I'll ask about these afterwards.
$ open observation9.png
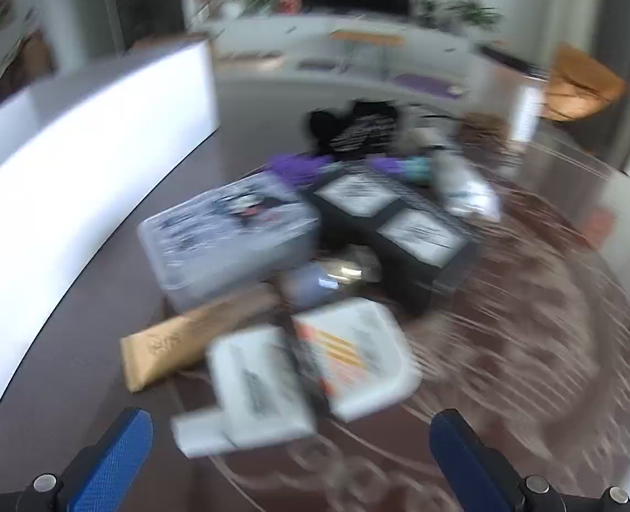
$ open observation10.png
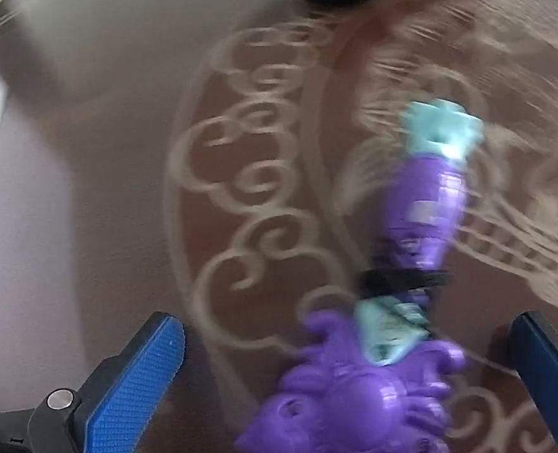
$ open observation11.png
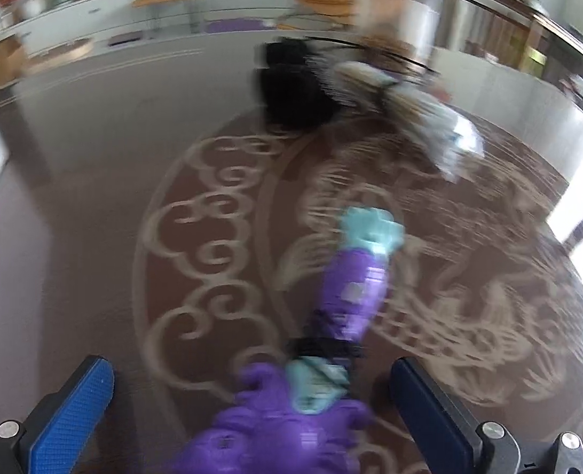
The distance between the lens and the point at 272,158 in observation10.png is 6 inches.
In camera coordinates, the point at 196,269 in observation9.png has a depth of 6 inches.
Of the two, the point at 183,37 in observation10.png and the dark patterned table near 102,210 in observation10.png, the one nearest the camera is the dark patterned table near 102,210 in observation10.png.
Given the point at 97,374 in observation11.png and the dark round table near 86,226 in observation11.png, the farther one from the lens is the dark round table near 86,226 in observation11.png.
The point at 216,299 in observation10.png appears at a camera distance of 5 inches.
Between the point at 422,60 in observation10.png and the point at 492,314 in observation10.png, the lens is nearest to the point at 492,314 in observation10.png.
